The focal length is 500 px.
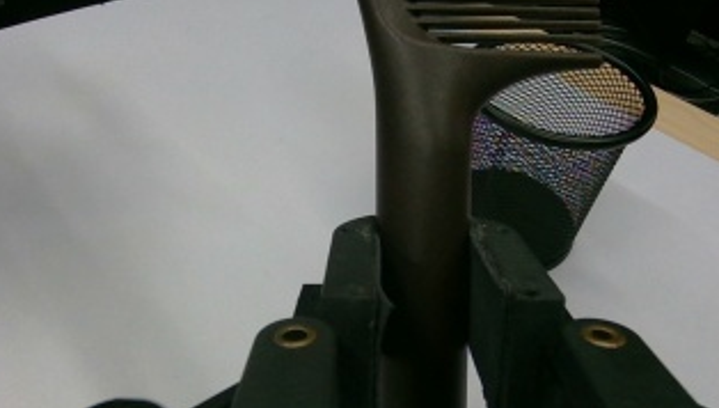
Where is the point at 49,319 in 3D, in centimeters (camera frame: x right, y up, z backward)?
(-15.0, -5.6, -24.3)

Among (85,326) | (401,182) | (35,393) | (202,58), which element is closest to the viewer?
(401,182)

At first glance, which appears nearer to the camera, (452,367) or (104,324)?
(452,367)

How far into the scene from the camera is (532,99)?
264 mm

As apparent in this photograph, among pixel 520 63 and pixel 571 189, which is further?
pixel 571 189

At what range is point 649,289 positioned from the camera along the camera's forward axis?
26.6cm

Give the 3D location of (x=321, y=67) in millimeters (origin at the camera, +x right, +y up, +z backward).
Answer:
(-30, 109, -407)

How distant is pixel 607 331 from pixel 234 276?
0.222 meters

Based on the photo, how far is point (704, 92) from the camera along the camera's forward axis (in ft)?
5.095

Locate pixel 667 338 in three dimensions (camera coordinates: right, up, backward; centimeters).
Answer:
(15.8, -6.9, -24.5)

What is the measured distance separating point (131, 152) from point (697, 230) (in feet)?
1.181

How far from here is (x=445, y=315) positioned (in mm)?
82

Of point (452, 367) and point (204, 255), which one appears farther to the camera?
point (204, 255)

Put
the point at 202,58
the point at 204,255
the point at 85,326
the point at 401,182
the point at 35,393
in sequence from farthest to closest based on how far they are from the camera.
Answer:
the point at 202,58 > the point at 204,255 > the point at 85,326 > the point at 35,393 > the point at 401,182

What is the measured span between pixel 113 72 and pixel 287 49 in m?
0.134

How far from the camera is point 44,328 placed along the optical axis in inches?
9.40

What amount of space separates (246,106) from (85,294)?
17.1cm

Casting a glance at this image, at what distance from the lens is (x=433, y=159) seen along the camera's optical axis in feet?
0.246

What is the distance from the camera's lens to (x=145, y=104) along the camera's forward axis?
0.363 m

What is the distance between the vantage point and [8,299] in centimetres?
25.0

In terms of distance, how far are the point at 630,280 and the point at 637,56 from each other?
1672 mm

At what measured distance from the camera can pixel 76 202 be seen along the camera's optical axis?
295 millimetres

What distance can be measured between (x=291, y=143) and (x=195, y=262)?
0.110 m
